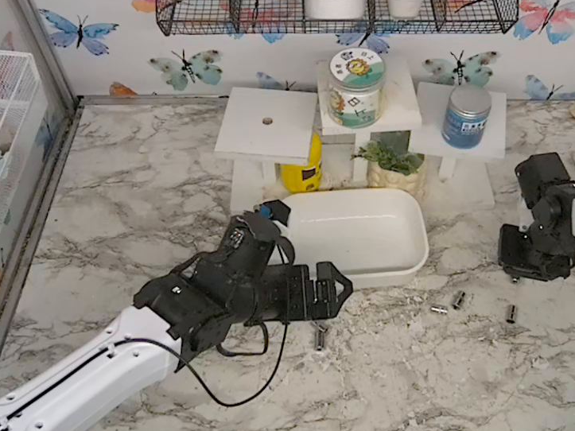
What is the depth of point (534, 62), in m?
1.185
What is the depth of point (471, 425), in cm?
84.1
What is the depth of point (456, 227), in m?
1.049
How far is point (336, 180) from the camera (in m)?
1.090
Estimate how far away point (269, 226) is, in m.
0.654
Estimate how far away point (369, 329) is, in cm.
92.8
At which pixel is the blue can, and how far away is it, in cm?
(468, 107), 89.9 cm
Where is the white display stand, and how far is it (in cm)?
(273, 140), 96.4 cm
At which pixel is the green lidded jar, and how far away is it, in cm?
(355, 75), 83.0 cm
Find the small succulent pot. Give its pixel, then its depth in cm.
(388, 169), 99.6 cm
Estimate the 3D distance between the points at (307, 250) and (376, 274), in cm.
14.7
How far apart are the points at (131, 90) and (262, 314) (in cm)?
74.2
